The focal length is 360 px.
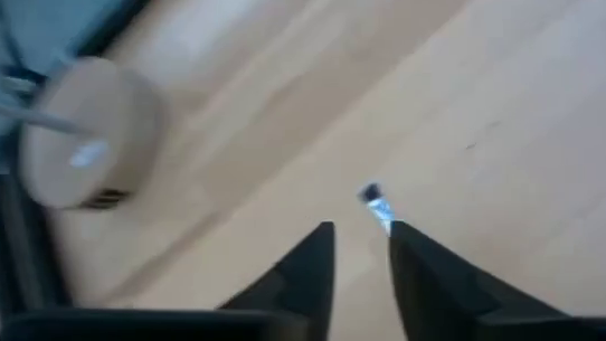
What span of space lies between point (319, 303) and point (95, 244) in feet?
1.054

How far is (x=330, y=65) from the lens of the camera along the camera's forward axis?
26.2cm

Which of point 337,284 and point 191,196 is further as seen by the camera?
point 191,196

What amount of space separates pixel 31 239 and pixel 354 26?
0.344 meters

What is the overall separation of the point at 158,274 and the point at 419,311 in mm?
258

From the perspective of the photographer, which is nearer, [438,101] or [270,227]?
[438,101]

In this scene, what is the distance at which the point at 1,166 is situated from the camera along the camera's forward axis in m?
0.381

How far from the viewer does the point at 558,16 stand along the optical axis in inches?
8.00

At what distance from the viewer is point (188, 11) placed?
34.1 centimetres

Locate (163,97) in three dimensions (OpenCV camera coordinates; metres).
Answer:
(-0.124, -0.065, 0.329)

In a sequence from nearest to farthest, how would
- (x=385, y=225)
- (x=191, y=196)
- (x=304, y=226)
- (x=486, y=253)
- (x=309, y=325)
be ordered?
(x=309, y=325) → (x=486, y=253) → (x=385, y=225) → (x=304, y=226) → (x=191, y=196)

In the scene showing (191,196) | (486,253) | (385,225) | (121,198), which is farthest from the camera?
(121,198)

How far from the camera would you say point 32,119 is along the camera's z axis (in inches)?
11.57

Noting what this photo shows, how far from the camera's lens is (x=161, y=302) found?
280 mm

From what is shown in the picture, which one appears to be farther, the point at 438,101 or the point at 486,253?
the point at 438,101

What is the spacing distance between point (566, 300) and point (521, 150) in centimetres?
8.0

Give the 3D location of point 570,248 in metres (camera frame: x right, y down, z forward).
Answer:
(0.137, 0.040, 0.177)

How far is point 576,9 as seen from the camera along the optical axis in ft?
0.656

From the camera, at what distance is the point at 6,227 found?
14.08 inches

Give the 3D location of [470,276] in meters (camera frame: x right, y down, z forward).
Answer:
(0.032, 0.020, 0.068)

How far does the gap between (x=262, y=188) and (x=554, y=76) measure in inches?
7.68

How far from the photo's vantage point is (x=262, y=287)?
65mm
